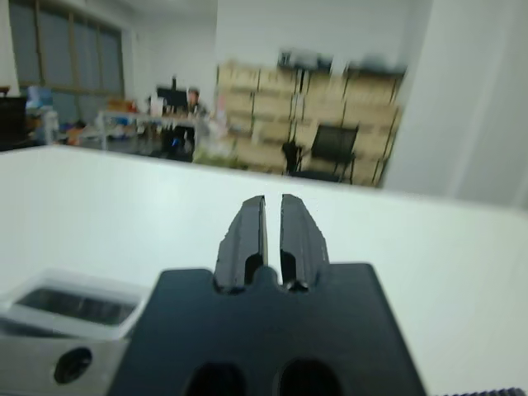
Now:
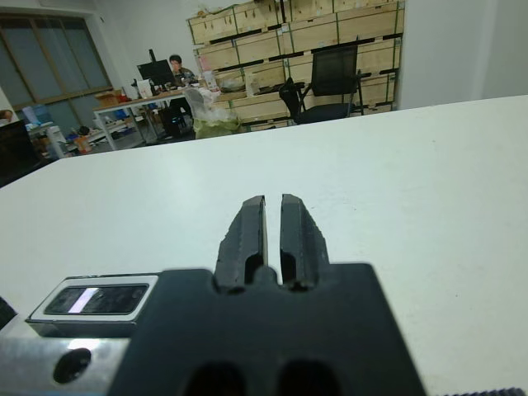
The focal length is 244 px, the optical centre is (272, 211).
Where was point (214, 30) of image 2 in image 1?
[238, 79]
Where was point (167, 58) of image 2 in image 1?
[186, 87]
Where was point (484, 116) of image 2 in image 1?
[468, 217]
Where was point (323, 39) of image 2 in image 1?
[330, 115]
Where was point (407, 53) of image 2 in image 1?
[397, 146]
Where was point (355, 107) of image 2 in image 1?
[345, 178]
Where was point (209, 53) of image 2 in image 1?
[227, 96]
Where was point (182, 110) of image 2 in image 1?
[186, 135]
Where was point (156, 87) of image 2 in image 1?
[167, 109]
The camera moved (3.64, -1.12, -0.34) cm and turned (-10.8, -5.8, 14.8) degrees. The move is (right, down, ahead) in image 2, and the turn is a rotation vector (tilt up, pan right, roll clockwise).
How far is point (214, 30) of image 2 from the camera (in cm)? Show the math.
Same point in image 1: (238, 79)
Lens distortion: small
Corrected for the turn = (238, 79) rotated by (10.8, 5.8, -14.8) degrees = (218, 28)
Shift in x = 218 - 214 = 4 px, too small to triangulate
Estimated depth ≈ 264.7 cm
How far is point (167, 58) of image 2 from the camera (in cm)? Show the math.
Same point in image 1: (186, 87)
Lens distortion: small
Corrected for the turn = (186, 87) rotated by (10.8, 5.8, -14.8) degrees = (168, 56)
Shift in y = 56 - 58 = -2 px, too small to triangulate
Estimated depth ≈ 367.7 cm
